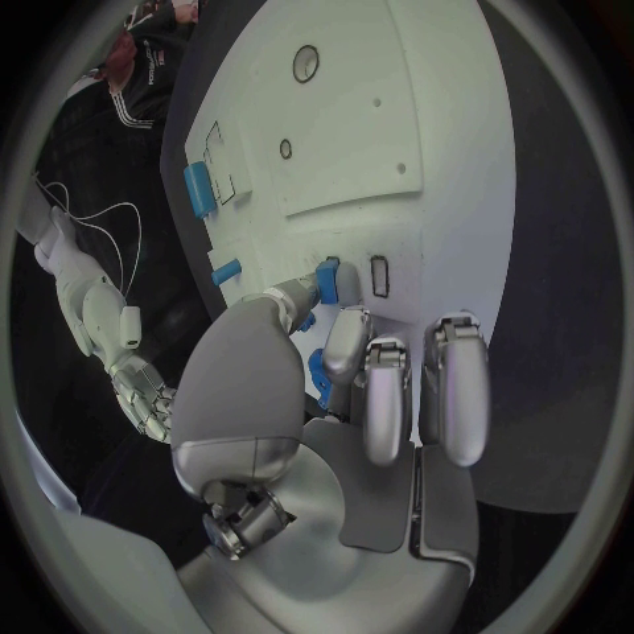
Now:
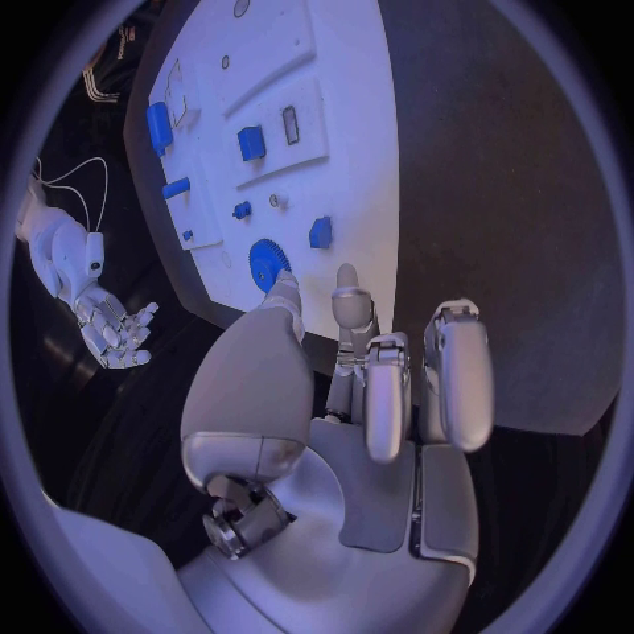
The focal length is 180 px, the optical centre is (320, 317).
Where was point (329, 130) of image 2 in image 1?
[424, 293]
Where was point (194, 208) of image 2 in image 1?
[246, 290]
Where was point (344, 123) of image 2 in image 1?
[442, 292]
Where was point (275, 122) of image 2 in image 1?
[359, 262]
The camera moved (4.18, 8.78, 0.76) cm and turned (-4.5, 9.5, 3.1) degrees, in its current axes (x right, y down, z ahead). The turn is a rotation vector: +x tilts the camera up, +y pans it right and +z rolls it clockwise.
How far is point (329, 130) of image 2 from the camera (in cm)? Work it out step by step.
In image 1: (424, 293)
Lens distortion: too large to triangulate
Estimated depth ~ 10.6 cm
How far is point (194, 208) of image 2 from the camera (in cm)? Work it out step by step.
In image 1: (246, 290)
Lens distortion: too large to triangulate
Estimated depth ~ 20.8 cm
